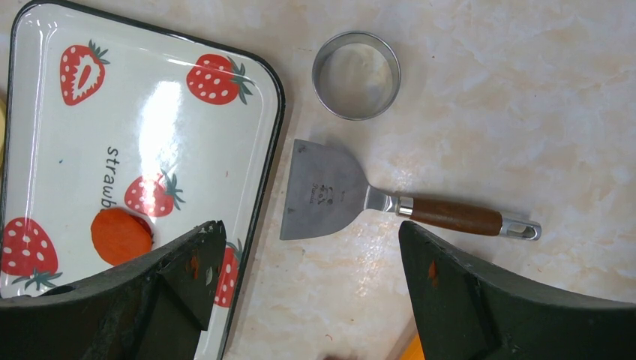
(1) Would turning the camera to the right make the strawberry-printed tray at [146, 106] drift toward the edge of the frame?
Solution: yes
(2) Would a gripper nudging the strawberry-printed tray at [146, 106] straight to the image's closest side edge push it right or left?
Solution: left
